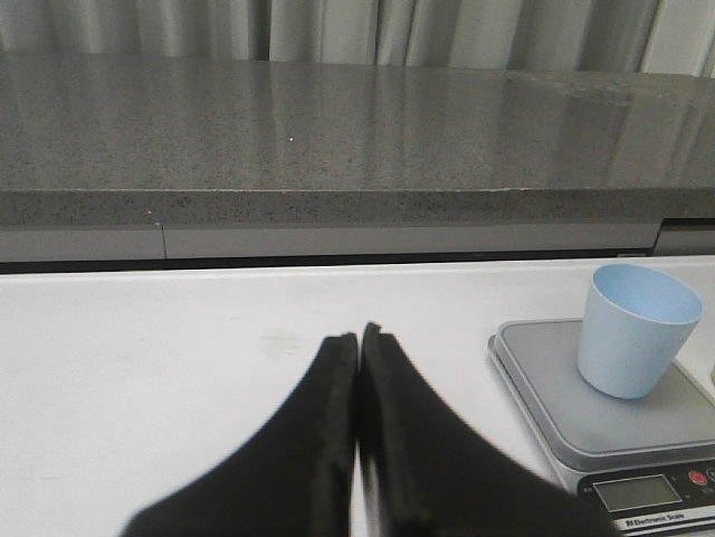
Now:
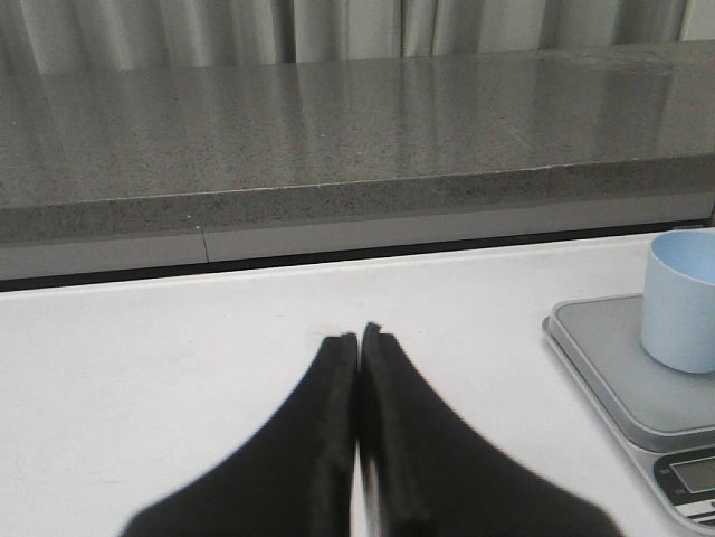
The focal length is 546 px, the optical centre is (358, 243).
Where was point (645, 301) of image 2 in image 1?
[583, 327]
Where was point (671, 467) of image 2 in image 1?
[594, 486]
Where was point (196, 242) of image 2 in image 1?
[153, 238]
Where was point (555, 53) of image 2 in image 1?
[523, 74]
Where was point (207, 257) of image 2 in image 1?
[163, 254]
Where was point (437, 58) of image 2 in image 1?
[409, 69]
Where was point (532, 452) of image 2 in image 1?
hidden
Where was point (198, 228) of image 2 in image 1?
[157, 225]
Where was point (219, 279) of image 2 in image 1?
[176, 276]
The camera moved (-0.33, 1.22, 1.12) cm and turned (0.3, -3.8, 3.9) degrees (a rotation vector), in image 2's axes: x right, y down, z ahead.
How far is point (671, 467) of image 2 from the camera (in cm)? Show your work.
In image 1: (594, 486)
Lens distortion: small
Without the rotation = (594, 486) rotated by (-0.3, 3.8, -3.9) degrees = (656, 479)
Disparity in x = 656 − 671 = -15 px
Pixels from centre = 656 − 358 = 298 px
Depth = (focal length × move right − pixels from centre × move ahead) ÷ disparity = (546 × (-0.33) − 298 × 1.12) ÷ (-15) = (-180.18 − 333.76) ÷ (-15) = -513.94 ÷ (-15) = 34.3 cm
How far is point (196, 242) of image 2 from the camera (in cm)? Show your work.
In image 1: (153, 238)
Lens distortion: small
Without the rotation = (153, 238) rotated by (-0.3, 3.8, -3.9) degrees = (194, 253)
Disparity in y = 253 − 242 = 11 px
Pixels from centre = 253 − 243 = 10 px
Depth = (focal length × move down − pixels from centre × move ahead) ÷ disparity = (546 × 1.22 − 10 × 1.12) ÷ 11 = (666.12 − 11.2) ÷ 11 = 654.92 ÷ 11 = 59.5 cm
